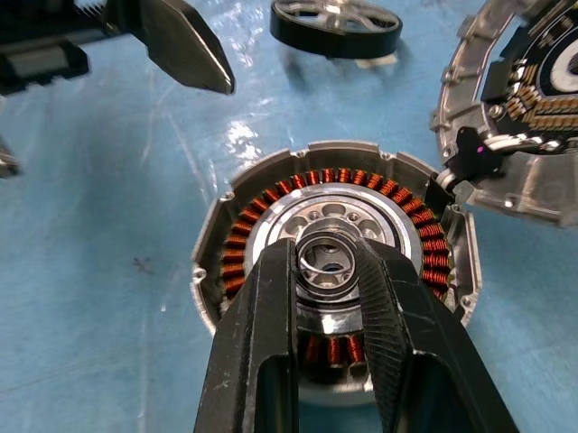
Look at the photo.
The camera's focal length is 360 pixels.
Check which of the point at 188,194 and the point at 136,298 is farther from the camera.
The point at 188,194
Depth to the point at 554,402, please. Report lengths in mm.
110 mm
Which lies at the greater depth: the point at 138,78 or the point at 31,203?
The point at 138,78
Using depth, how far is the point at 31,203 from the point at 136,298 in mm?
105 mm
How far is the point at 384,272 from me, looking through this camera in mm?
76 mm
